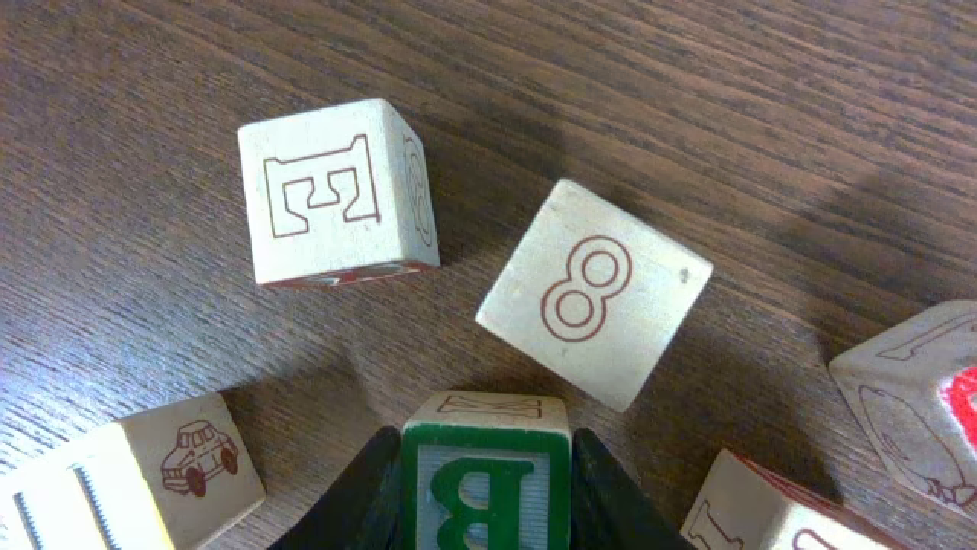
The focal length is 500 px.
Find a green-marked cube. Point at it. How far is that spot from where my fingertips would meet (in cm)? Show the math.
Where the fingertips would meet: at (483, 455), depth ~ 9.5 cm
Green-marked cube: at (486, 440), depth ~ 8.4 cm
Ahead = object depth - fingertip depth = 8.4 - 9.5 = -1.1 cm
Right of the fingertips ~ 0.1 cm
Down from the fingertips ~ -0.7 cm
Total distance = sqrt(ahead**2 + right**2 + down**2) = sqrt((-1.1)**2 + 0.1**2 + (-0.7)**2) = 1.3 cm
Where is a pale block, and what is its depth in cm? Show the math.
Position in the image: (599, 284)
Edge pixels: (518, 247), (669, 340)
Apparent span = sqrt((669 - 518)**2 + (340 - 247)**2) = 177 px
Real span ~ 3.0 cm
Distance = focal length * real span / apparent span = 500 * 3.0 / 177 = 8.5 cm
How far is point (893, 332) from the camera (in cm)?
10.4
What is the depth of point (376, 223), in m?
0.090
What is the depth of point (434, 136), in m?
0.121
